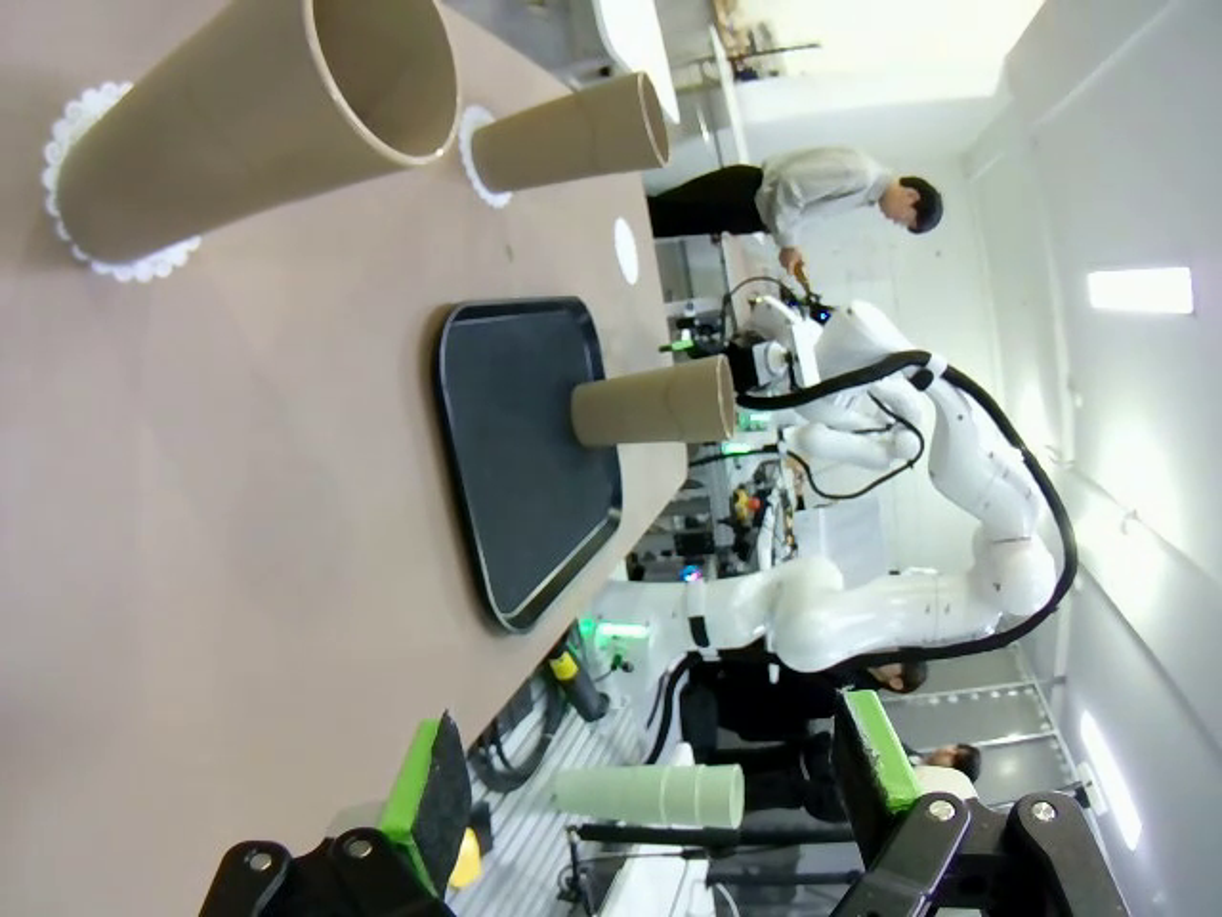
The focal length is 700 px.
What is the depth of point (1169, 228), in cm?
187.6
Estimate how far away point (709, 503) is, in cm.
259.5
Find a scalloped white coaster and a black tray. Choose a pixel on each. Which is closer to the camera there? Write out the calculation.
Scalloped white coaster: at (83, 113), depth ≈ 21.1 cm
Black tray: at (541, 497), depth ≈ 62.8 cm
Compare the depths: 21.1 < 62.8
Closer: scalloped white coaster
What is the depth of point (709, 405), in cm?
65.1
